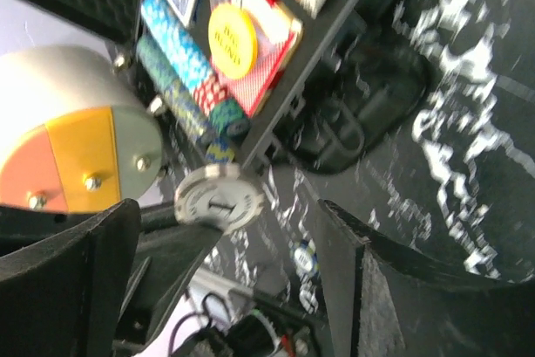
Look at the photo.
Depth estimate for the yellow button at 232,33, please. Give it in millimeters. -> Approximately 264 millimeters
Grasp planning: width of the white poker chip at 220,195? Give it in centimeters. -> Approximately 3.9 centimeters
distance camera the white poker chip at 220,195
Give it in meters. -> Approximately 0.165 meters
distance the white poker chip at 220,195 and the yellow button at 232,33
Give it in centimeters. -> Approximately 14.4 centimeters
